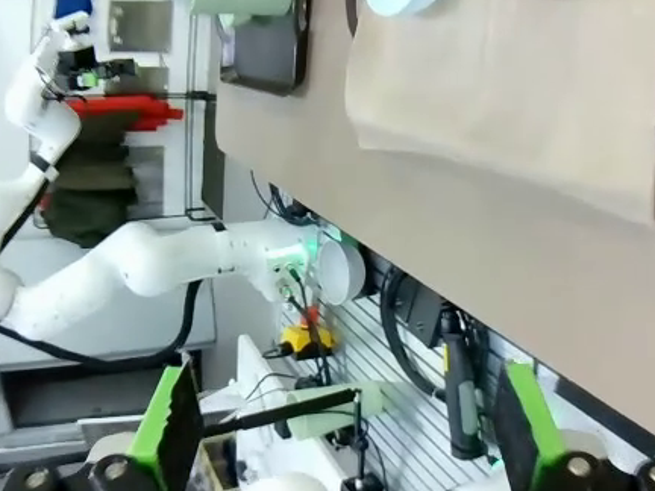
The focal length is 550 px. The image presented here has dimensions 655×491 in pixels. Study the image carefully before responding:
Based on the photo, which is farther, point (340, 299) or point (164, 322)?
point (164, 322)

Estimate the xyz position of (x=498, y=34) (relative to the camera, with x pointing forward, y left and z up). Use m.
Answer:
(0.431, -0.147, 0.181)

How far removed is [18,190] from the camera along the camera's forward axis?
1046 millimetres

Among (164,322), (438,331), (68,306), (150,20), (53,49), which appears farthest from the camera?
(164,322)

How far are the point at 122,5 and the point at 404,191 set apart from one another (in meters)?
4.133

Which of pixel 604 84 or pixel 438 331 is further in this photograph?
pixel 438 331

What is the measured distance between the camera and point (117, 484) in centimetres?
8.9

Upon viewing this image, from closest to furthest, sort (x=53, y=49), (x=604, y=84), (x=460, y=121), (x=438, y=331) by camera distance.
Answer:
(x=604, y=84) → (x=460, y=121) → (x=438, y=331) → (x=53, y=49)

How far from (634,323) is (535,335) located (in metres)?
0.103

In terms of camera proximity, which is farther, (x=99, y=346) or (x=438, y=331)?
(x=99, y=346)

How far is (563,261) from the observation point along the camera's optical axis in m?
0.409

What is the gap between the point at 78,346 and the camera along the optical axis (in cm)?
427.2

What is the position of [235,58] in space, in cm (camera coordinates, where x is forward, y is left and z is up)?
(105.6, 18.7, 37.8)

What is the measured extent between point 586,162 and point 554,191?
2.23 inches

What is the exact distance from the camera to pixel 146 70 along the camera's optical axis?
162.80 inches

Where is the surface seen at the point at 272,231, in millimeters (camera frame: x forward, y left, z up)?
(1144, 116, 30)

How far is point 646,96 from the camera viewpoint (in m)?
0.308

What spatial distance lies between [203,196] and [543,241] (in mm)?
4319

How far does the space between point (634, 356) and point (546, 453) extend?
1.035ft

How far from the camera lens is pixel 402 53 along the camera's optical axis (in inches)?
21.90

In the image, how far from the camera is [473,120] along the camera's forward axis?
46.3 centimetres

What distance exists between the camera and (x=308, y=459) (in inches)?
42.73

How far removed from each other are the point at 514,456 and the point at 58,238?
4.657 meters
